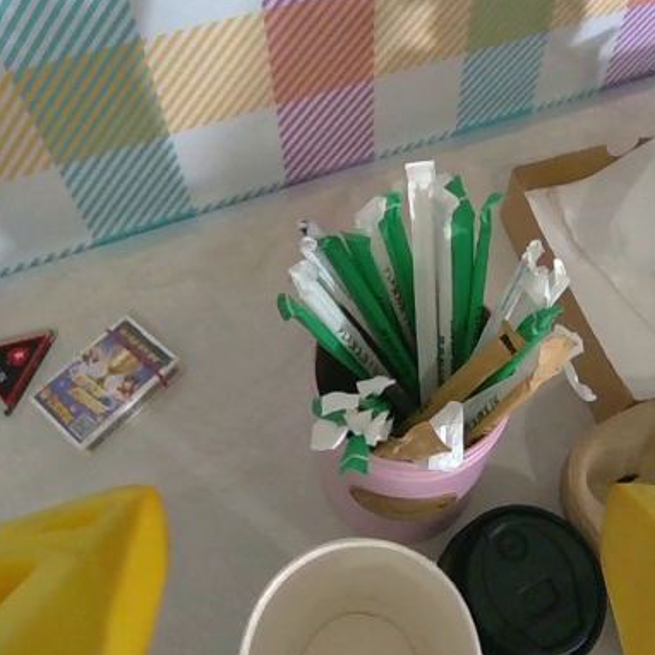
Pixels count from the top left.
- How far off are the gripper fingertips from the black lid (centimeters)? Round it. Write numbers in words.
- Thirty-one centimetres
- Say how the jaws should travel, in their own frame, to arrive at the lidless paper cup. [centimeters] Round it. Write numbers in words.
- One centimetre left; twenty-three centimetres down; sixteen centimetres forward
